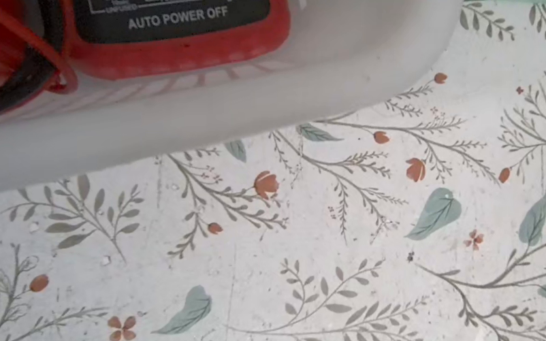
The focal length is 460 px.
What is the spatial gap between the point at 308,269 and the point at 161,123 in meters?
0.130

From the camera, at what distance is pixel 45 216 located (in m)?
0.217

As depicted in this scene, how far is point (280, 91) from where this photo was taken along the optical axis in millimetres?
116

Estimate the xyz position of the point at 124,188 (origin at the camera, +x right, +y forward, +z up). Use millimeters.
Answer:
(-63, 219, -8)

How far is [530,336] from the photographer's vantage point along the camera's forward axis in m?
0.231

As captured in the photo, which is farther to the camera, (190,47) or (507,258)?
(507,258)

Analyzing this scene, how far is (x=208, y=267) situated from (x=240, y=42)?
9.7cm

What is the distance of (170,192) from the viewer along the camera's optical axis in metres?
0.220

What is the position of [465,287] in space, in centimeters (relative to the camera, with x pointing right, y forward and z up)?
(10.4, 22.9, -5.9)

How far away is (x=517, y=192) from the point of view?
23.0 cm

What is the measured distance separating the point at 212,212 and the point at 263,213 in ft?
0.077

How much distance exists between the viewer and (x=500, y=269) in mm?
230

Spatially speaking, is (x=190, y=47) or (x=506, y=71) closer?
(x=190, y=47)

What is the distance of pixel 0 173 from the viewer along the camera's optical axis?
0.374 ft

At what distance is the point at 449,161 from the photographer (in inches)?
8.99

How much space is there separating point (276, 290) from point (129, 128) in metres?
0.130

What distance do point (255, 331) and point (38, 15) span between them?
14.7cm

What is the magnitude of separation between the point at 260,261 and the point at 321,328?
44mm

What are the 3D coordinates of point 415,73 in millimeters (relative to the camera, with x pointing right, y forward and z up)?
(39, 120, 24)

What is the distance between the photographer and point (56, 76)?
6.38 inches

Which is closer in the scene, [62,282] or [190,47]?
[190,47]
